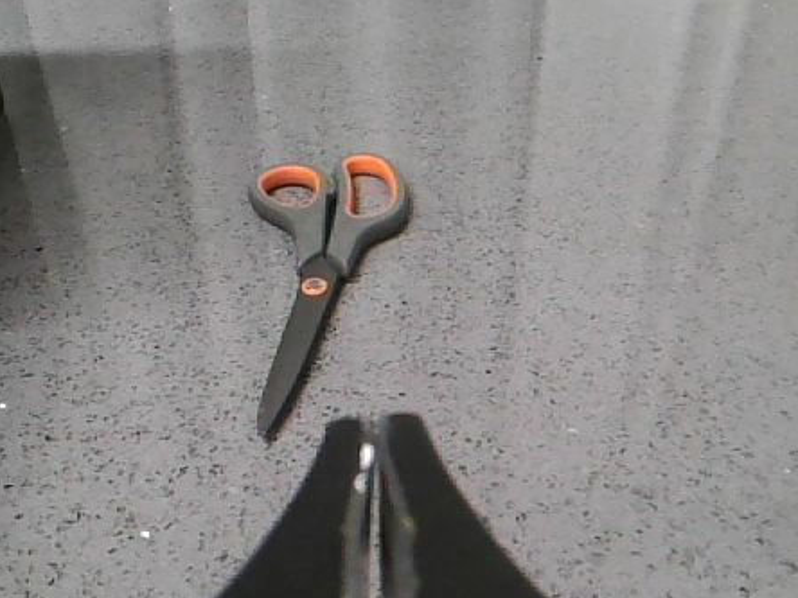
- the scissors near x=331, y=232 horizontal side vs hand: left
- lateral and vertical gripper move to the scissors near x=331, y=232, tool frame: 1.8 cm to the left / 6.9 cm down
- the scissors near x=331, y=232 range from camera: 40.8 cm
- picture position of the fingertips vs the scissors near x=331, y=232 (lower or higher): lower
